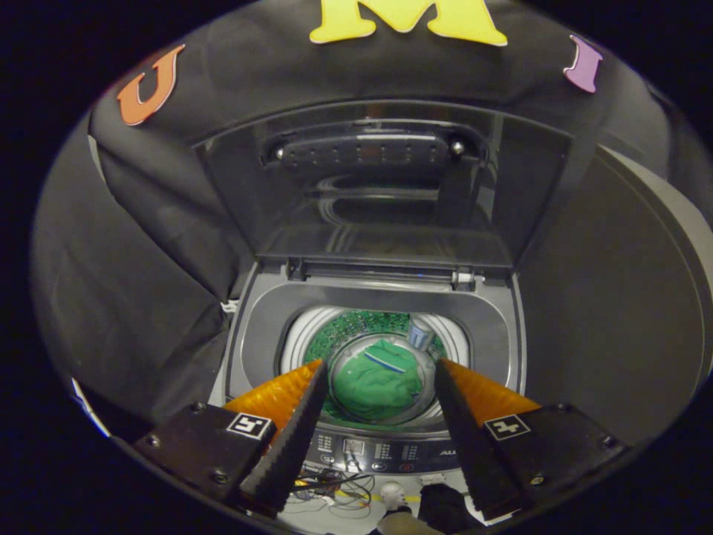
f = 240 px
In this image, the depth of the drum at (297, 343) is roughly 323mm.
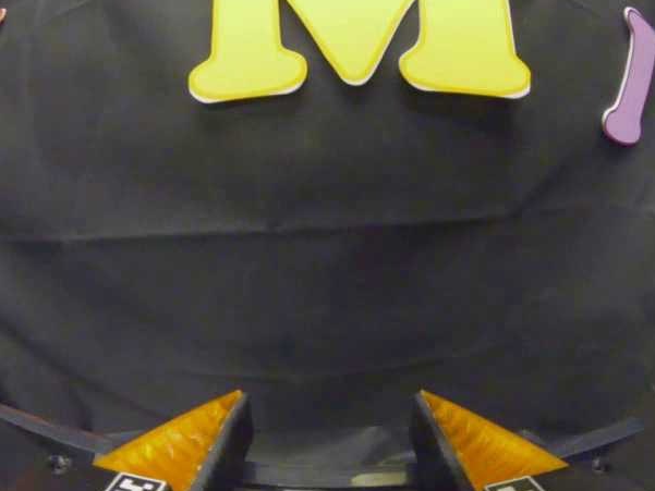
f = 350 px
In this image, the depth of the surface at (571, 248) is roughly 452mm.
